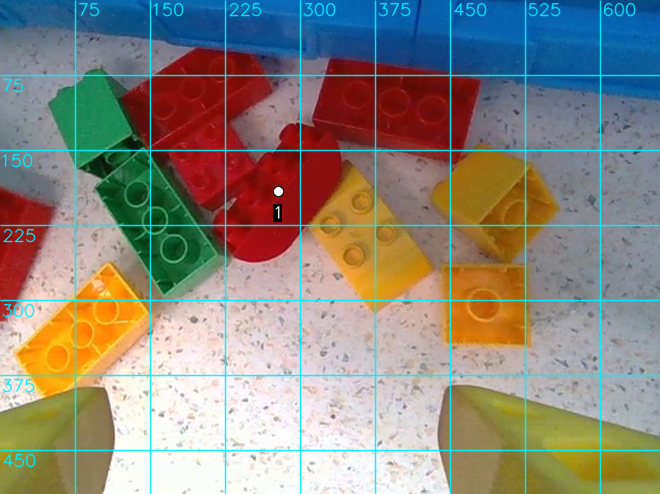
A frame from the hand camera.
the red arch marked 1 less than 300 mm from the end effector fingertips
Yep.
